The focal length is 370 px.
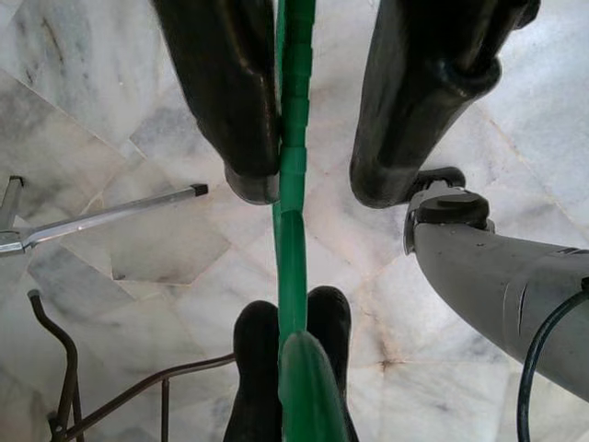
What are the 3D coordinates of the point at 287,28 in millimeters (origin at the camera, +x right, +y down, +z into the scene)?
(-2, -47, 85)

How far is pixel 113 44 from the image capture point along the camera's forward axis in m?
0.711

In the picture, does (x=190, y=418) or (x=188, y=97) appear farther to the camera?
(x=190, y=418)

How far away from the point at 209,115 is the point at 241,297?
83.4cm

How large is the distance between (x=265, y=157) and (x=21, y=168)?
3.172 ft

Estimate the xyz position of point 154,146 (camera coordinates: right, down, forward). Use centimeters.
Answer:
(-29.8, -16.9, 76.9)

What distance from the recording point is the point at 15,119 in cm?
78.3

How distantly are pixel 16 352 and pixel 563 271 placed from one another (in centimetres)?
127.5

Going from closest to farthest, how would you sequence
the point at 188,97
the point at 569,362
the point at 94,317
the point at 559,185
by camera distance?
the point at 188,97, the point at 569,362, the point at 559,185, the point at 94,317

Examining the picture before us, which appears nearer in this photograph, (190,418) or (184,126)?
(184,126)

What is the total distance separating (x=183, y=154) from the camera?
769 millimetres

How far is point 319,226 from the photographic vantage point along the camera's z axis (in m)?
0.799

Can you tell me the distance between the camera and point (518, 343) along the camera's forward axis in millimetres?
240

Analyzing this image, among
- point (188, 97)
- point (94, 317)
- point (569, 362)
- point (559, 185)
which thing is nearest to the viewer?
point (188, 97)

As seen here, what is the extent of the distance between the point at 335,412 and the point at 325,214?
0.735 m

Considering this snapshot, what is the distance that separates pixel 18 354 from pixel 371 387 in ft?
3.213

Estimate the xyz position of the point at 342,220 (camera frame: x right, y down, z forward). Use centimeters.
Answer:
(10.4, -1.4, 79.2)

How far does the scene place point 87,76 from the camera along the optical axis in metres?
0.736

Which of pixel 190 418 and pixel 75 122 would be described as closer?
pixel 75 122

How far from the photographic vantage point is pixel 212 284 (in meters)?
0.869

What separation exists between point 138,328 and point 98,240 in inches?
9.78

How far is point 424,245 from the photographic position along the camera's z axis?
36.9cm

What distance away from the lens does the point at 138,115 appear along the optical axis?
0.751 metres
